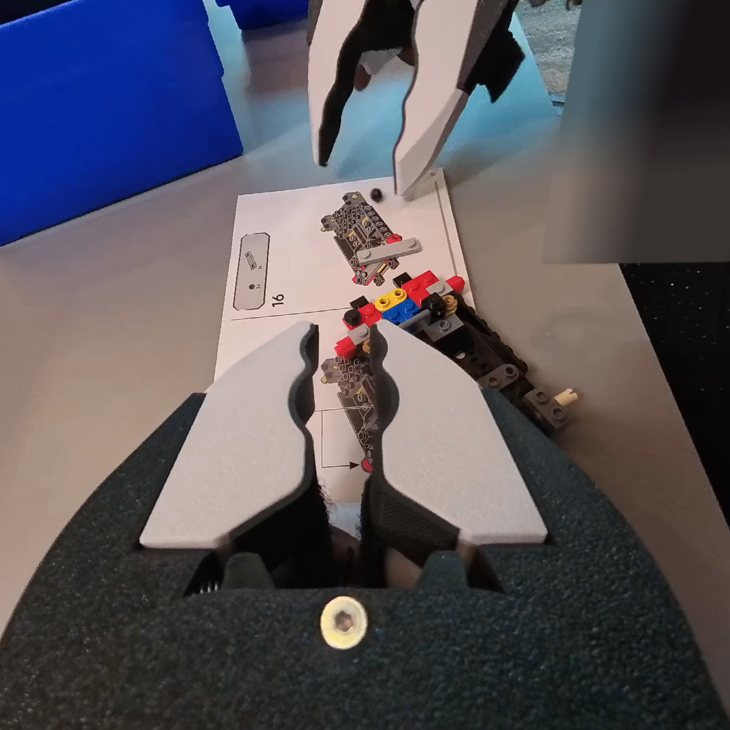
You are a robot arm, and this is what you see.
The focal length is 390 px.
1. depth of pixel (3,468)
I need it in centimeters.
Roughly 17.5 centimeters from the viewpoint.
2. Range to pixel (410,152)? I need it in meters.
The camera is 0.195 meters from pixel (410,152).
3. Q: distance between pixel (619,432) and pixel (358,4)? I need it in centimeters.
I get 22.5 centimeters.
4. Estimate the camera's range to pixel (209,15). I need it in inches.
Roughly 14.9 inches.
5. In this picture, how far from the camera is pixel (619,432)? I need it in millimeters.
It's roughly 159 millimeters from the lens.
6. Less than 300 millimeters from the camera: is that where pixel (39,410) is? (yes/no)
Yes.
